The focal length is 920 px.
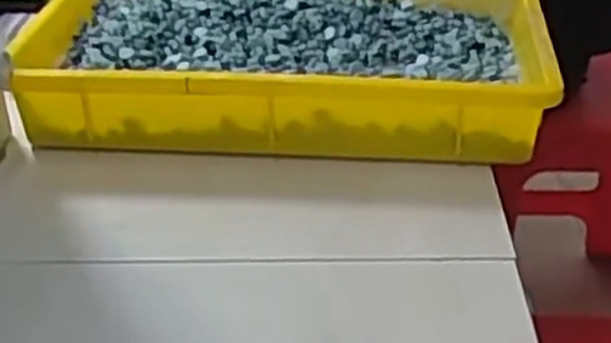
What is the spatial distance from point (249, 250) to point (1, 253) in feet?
0.47

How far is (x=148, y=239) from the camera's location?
1.781 feet

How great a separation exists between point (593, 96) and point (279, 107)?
32.39 inches

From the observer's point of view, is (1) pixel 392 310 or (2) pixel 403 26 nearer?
(1) pixel 392 310

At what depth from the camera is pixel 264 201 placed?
1.904 feet

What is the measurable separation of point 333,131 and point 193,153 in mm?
99

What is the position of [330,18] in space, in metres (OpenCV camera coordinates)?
(0.021, -0.126, 0.757)

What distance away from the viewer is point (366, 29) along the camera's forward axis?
2.466 feet

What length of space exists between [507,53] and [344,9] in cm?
14.1

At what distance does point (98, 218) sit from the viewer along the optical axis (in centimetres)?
56.7

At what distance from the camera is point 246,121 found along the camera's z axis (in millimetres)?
612

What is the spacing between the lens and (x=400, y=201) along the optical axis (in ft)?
1.89

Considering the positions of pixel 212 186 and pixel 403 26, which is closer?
pixel 212 186

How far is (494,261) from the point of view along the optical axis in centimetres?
52.4

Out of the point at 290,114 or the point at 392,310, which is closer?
the point at 392,310

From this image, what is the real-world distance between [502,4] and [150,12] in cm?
30.0

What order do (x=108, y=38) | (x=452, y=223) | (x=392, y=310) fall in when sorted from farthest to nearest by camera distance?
(x=108, y=38), (x=452, y=223), (x=392, y=310)

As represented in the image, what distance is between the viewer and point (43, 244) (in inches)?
21.40

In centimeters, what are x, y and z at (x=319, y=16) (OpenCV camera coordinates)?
(1.2, -12.9, 75.8)

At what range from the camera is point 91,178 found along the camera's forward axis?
61.2 centimetres

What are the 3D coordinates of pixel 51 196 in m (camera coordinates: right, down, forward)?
(-0.162, 0.016, 0.595)

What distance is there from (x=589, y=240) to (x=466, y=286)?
4.258 ft

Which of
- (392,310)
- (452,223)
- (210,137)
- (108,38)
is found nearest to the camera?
(392,310)
